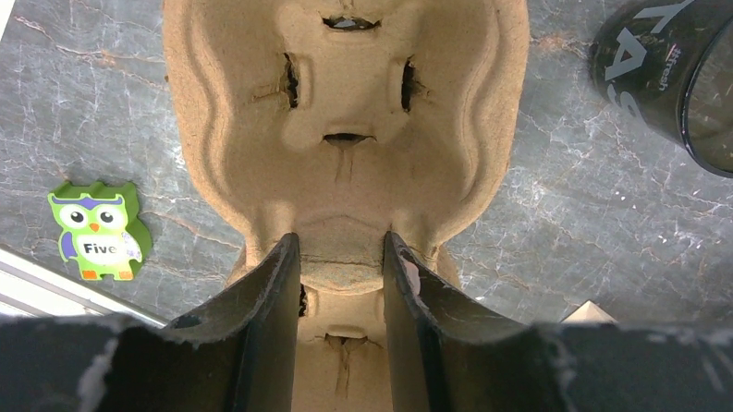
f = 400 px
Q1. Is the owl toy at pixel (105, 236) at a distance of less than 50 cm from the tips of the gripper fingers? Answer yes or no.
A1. yes

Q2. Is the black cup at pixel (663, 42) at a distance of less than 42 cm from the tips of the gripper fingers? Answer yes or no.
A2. yes

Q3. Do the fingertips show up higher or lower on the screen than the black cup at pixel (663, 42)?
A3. lower

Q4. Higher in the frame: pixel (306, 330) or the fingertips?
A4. the fingertips

